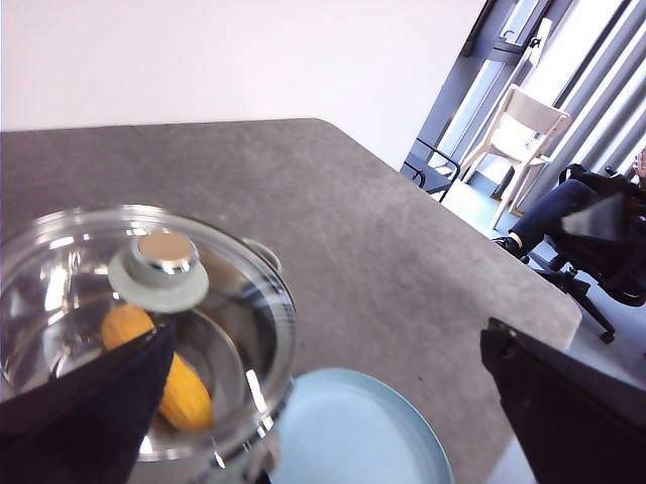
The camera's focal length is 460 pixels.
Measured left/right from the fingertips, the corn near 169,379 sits 33 mm to the left.
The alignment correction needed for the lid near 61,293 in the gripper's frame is 231 mm to the left and 108 mm down.
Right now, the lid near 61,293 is 349 mm from the gripper tips.
